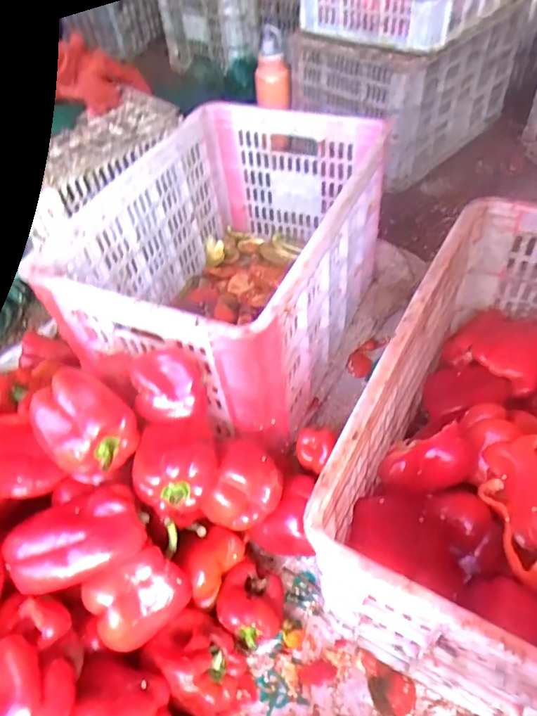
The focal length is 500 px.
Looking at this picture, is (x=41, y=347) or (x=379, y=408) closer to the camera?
(x=379, y=408)

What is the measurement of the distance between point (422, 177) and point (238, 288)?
0.55m

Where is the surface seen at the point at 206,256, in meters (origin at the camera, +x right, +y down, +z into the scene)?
(-0.124, -0.204, 1.012)

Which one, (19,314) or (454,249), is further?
(19,314)

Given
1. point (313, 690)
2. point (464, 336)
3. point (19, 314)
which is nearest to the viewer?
point (313, 690)

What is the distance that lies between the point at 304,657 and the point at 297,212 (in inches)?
29.49

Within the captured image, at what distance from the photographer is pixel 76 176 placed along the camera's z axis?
2.715 ft

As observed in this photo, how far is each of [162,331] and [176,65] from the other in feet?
4.63

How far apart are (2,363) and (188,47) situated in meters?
1.18

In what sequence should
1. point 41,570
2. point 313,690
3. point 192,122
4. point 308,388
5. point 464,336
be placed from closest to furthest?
point 41,570, point 313,690, point 464,336, point 308,388, point 192,122

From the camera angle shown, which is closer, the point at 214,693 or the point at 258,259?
the point at 214,693

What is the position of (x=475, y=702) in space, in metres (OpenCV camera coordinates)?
(0.223, 0.371, 0.541)

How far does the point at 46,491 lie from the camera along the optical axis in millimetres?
548

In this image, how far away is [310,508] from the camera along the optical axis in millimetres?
414

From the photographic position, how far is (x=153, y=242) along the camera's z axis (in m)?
0.86

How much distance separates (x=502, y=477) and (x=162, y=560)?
0.37m

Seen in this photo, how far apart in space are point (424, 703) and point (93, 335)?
23.36 inches

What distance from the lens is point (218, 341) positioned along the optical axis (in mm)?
546

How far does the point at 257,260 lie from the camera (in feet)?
3.39

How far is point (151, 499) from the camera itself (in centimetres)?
55.4

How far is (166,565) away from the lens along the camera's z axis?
1.742ft

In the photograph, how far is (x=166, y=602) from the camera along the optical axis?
20.63 inches

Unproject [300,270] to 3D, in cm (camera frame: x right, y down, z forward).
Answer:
(3.8, -10.3, 59.4)
